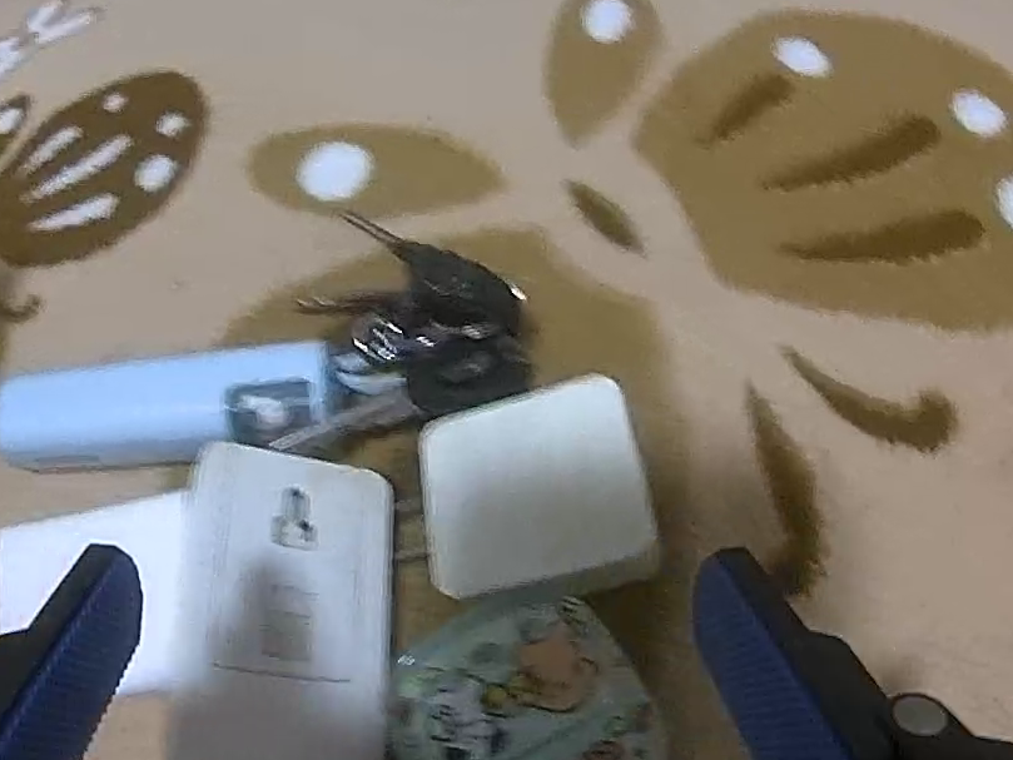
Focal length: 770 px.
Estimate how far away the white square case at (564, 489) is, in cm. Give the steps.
Physical size ≈ 5.3 cm
Endpoints: (423, 518), (646, 473)
Apparent size = sqrt((646 - 423)^2 + (518 - 473)^2) = 227 px
Distance = focal length * physical size / apparent size = 770 * 5.3 / 227 = 18.0 cm
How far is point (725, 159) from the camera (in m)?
0.23
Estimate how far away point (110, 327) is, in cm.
25.8
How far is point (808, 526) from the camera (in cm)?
16.7
